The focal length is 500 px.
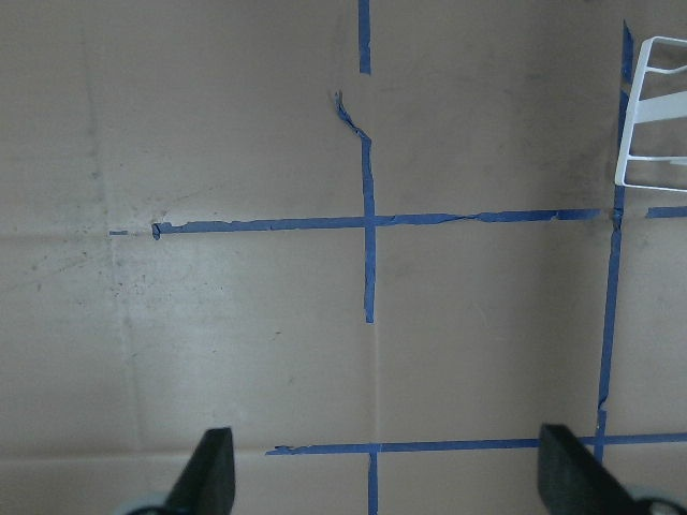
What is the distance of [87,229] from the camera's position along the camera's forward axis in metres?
0.47

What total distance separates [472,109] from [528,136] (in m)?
0.06

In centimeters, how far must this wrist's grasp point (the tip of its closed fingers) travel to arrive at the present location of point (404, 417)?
37.5

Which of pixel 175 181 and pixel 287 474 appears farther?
pixel 287 474

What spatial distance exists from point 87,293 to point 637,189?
0.54 metres

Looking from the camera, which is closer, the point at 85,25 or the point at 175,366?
the point at 85,25

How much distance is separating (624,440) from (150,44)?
0.61 meters

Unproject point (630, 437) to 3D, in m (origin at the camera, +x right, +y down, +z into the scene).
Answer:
(0.296, 0.193, 0.521)

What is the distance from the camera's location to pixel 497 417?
1.692 feet

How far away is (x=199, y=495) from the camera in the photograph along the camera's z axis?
0.369ft

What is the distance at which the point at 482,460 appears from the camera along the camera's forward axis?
1.723ft

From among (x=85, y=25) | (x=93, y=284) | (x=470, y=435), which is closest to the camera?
(x=85, y=25)

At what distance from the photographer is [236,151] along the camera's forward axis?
0.46 metres

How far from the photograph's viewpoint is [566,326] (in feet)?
1.63

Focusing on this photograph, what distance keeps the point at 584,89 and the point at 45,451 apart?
0.65m

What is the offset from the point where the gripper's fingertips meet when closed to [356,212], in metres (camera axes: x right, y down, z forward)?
(-0.004, -0.100, 0.315)

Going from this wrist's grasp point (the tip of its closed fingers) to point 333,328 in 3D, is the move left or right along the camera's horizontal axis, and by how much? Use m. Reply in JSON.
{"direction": "left", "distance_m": 0.027}

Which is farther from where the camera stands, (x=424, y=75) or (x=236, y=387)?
(x=236, y=387)

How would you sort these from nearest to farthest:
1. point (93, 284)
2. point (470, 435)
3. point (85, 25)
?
point (85, 25) < point (93, 284) < point (470, 435)

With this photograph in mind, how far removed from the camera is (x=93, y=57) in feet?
1.46

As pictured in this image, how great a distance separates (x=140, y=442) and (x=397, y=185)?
0.38 m

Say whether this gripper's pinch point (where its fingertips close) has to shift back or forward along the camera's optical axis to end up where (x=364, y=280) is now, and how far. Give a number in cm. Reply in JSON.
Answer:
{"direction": "forward", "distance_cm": 32.7}

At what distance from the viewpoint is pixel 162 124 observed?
0.46 m

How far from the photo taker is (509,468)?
0.53m

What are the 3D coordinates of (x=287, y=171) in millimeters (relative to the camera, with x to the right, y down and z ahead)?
(-59, -78, 466)

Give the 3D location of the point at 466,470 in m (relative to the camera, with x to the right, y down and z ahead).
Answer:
(0.124, 0.230, 0.527)

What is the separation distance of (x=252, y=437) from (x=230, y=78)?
1.171ft
